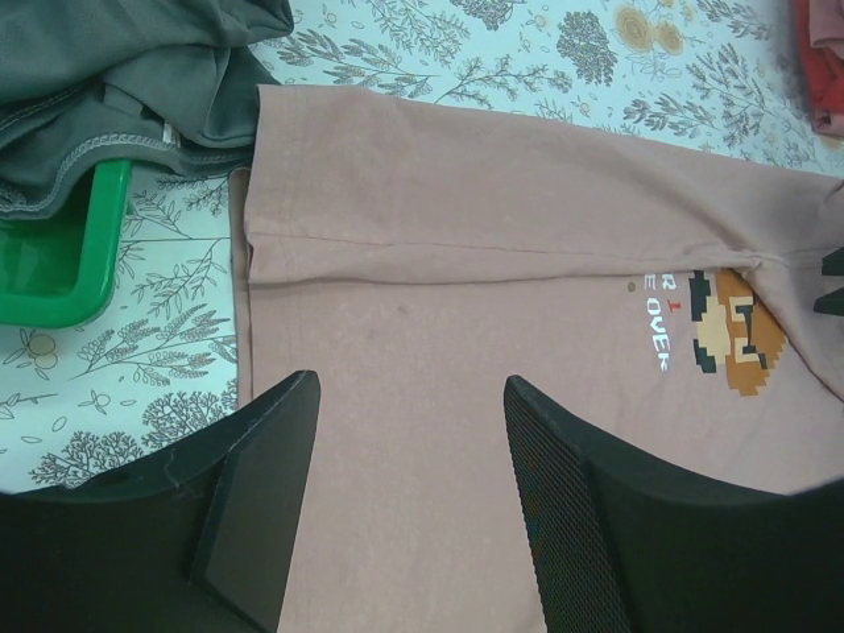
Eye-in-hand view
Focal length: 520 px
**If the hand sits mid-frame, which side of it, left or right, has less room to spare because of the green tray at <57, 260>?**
left

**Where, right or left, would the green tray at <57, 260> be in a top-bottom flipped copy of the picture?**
left

